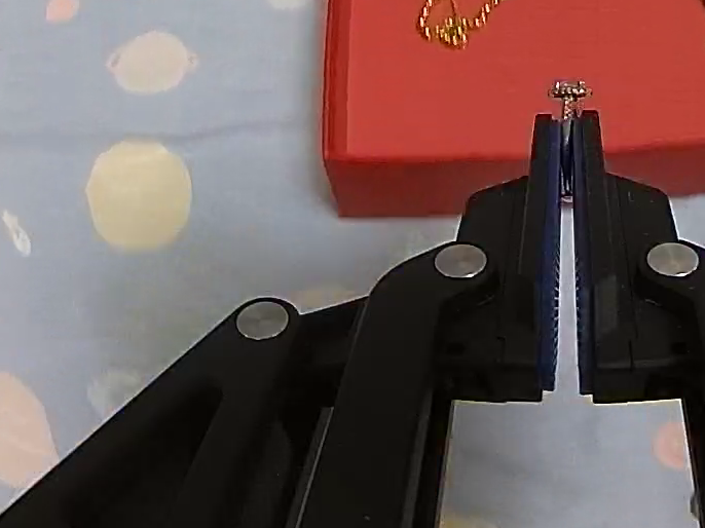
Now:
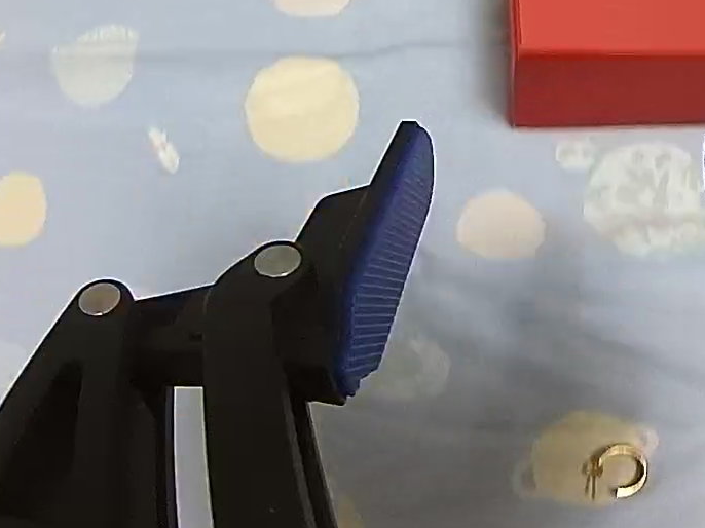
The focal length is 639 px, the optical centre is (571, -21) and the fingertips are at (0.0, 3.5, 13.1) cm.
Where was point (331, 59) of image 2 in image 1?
[166, 141]
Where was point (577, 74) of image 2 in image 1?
[399, 171]
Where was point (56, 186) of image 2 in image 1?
out of view
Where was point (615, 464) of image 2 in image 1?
out of view
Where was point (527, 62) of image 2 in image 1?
[341, 166]
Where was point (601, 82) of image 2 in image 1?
[419, 182]
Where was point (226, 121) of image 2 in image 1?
[70, 207]
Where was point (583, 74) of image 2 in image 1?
[406, 171]
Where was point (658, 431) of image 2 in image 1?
[498, 526]
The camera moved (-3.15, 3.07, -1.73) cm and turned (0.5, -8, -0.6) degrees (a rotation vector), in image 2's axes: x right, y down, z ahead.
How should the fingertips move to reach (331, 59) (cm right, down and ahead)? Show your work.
In image 1: (166, 141)
Lens distortion: too large to triangulate
Estimated depth ≈ 23.9 cm
Right of the camera ≈ -9.5 cm
Down from the camera ≈ 3.2 cm
From the fingertips = (right, down, depth) − fingertips = (-9.5, 3.2, 23.9) − (0.0, 3.5, 13.1) = (-9.5, -0.3, 10.8) cm
Between the fingers? no
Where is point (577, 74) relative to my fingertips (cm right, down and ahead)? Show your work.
In image 1: (399, 171)
Lens distortion: too large to triangulate
Estimated depth ≈ 20.7 cm
Right of the camera = (x − centre x) × depth / focal length = (577 − 571) × 20.7 / 639 = 0.2 cm
Down from the camera = (y − centre y) × depth / focal length = (74 − (-21)) × 20.7 / 639 = 3.1 cm
From the fingertips = (right, down, depth) − fingertips = (0.2, 3.1, 20.7) − (0.0, 3.5, 13.1) = (0.2, -0.4, 7.6) cm
Between the fingers? no
